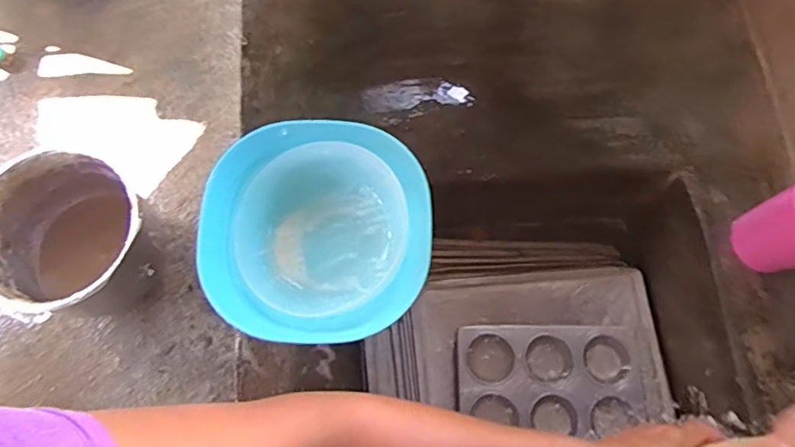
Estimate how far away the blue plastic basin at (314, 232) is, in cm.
59.7
